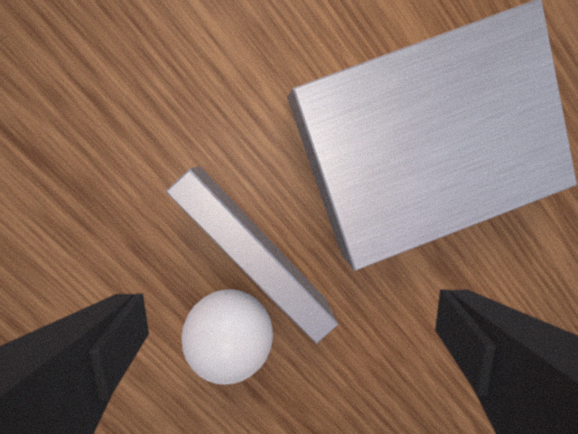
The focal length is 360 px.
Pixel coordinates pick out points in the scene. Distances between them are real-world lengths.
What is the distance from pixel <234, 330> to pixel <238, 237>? 40 millimeters.
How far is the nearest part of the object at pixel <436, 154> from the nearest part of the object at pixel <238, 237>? 22 millimeters.
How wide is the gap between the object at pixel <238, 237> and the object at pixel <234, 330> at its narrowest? 8 millimeters.
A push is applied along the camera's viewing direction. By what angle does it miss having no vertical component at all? 78°.
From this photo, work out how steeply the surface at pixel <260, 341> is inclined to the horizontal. 48°.
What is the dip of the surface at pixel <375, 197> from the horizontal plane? 0°.
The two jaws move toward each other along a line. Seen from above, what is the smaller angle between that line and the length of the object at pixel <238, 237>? 49°.
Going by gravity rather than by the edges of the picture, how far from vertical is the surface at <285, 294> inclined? 90°.
